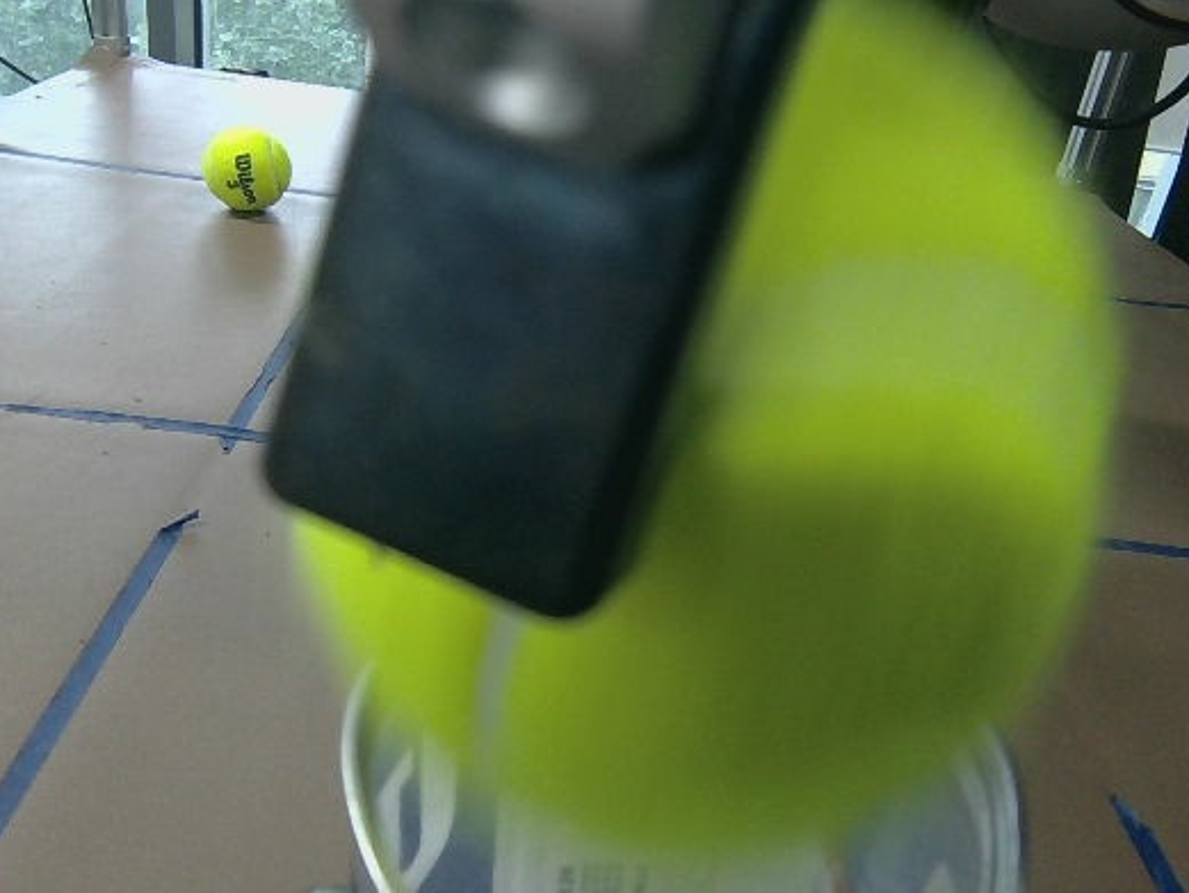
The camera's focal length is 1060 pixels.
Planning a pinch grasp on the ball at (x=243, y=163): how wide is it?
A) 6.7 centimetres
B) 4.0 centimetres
A)
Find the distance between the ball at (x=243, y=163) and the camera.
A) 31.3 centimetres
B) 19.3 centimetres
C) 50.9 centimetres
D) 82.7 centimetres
D)
